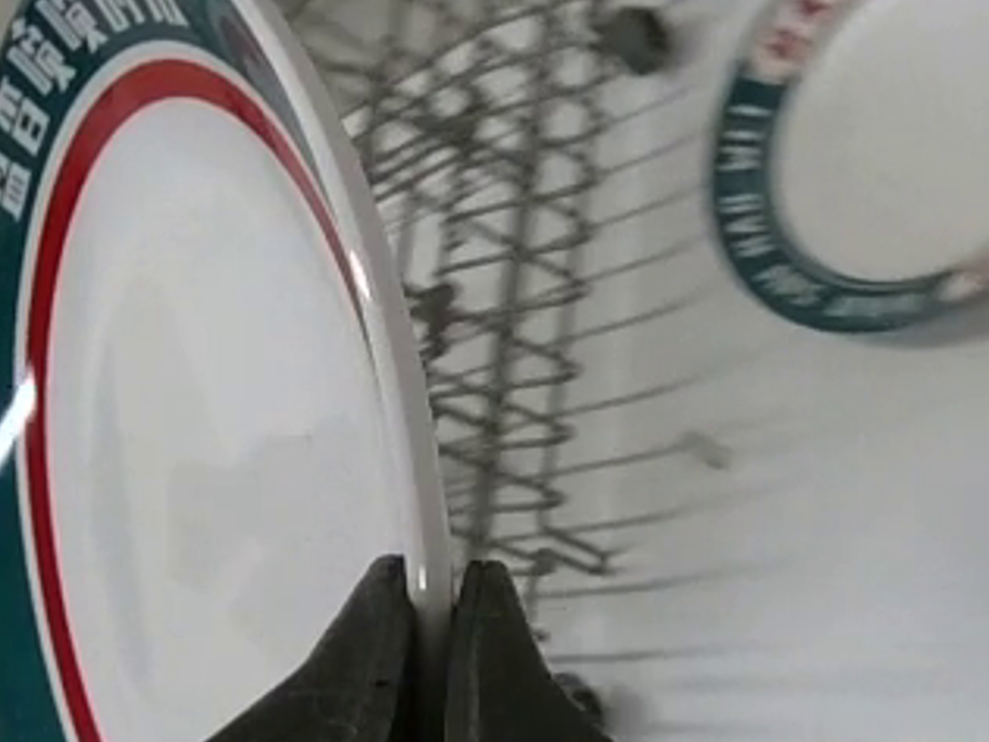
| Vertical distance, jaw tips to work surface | 28.2 cm |
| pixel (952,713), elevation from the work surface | 0.0 cm |
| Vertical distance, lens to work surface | 37.2 cm |
